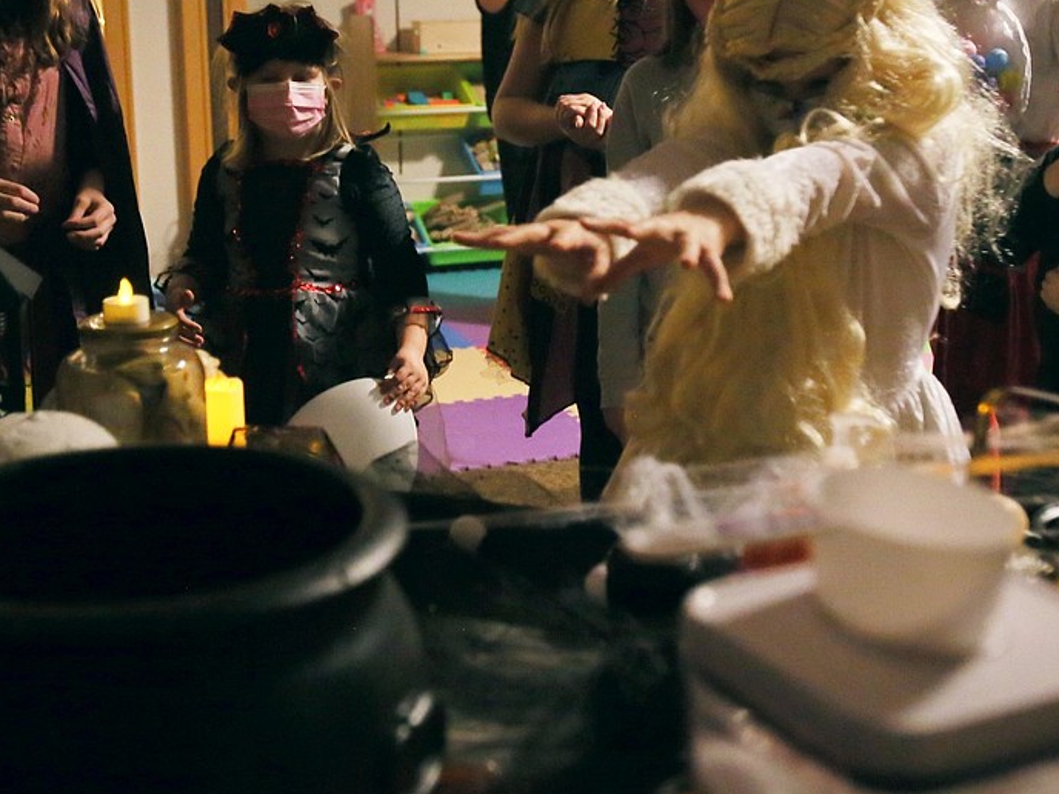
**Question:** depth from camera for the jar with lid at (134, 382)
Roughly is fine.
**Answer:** The z-distance from the camera to the jar with lid at (134, 382) is 1.6 m.

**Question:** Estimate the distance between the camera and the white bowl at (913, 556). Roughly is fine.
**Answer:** In this image, the depth of the white bowl at (913, 556) is roughly 1.1 m.

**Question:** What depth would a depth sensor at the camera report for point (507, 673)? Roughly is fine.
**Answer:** The camera is separated from point (507, 673) by 1.4 m.

